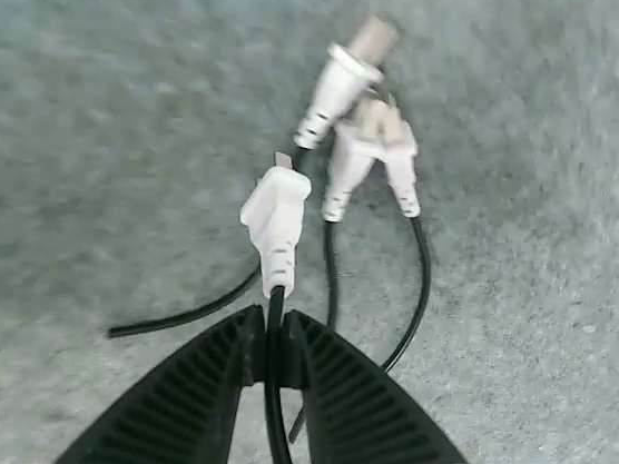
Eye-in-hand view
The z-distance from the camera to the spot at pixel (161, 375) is 10 cm.
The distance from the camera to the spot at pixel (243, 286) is 22 cm.
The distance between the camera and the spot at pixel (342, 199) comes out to 21 cm.
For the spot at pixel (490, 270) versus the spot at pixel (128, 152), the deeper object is the spot at pixel (490, 270).
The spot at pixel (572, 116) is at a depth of 23 cm.
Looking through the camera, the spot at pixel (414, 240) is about 24 cm away.
